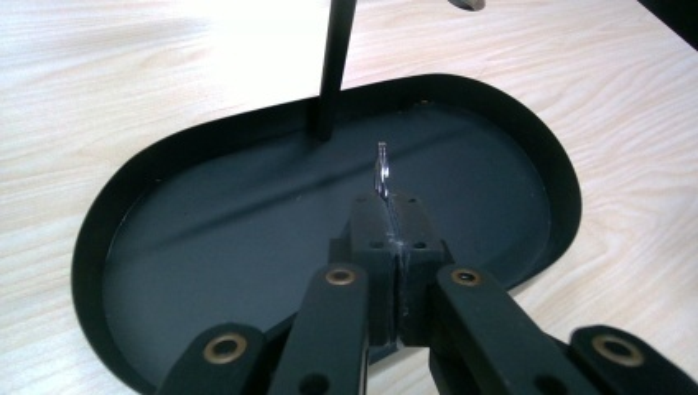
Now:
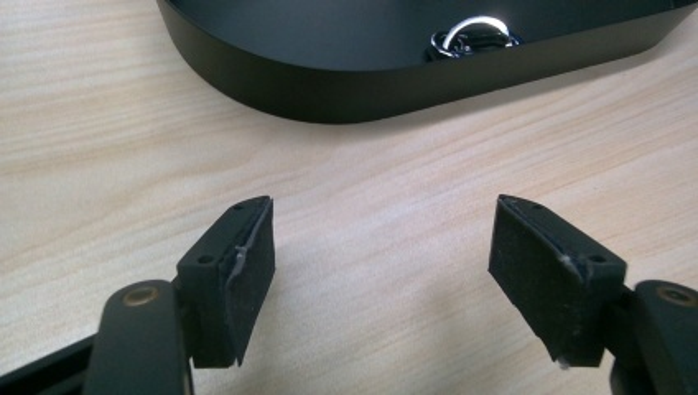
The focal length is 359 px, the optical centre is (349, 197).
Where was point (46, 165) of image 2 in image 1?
out of view
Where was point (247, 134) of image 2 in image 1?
out of view
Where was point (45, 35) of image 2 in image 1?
out of view
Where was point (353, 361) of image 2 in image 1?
out of view
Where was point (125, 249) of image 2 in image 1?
out of view
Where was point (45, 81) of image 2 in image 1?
out of view
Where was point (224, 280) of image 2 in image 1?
on the gripper
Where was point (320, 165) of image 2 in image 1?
out of view
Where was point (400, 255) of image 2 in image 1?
out of view
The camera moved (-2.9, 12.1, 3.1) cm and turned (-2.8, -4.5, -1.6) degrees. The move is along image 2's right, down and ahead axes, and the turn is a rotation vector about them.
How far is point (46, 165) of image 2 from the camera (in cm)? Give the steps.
Same point in image 1: out of view, so can't triangulate
Estimated depth ~ 12.4 cm
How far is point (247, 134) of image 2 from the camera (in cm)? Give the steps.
Same point in image 1: out of view, so can't triangulate
Estimated depth ~ 13.9 cm
